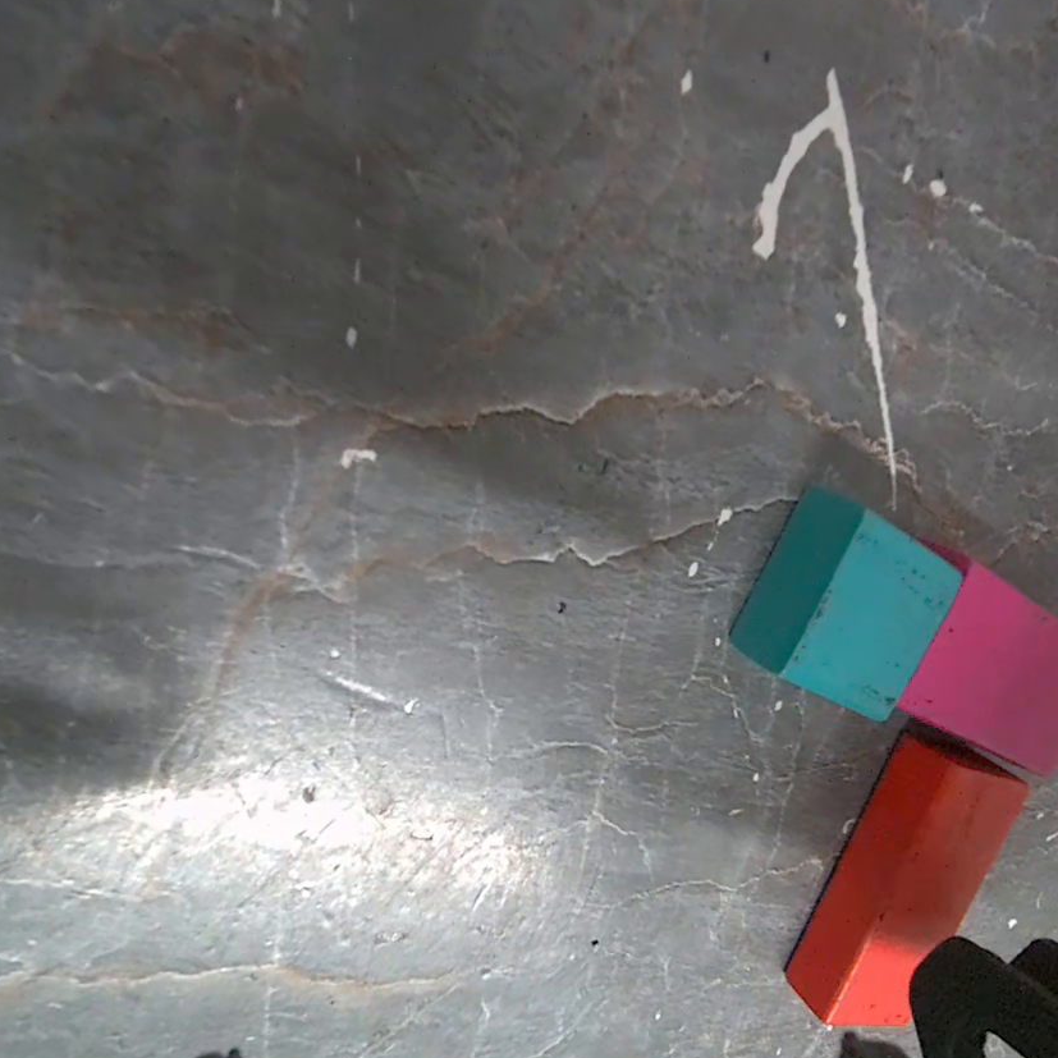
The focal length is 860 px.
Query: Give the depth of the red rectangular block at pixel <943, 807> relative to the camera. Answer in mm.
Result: 172
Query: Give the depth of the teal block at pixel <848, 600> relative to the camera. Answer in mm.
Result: 140
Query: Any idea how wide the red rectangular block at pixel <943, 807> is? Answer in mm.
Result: 30
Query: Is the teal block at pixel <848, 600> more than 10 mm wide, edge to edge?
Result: Yes
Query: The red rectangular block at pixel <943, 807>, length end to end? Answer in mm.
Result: 60
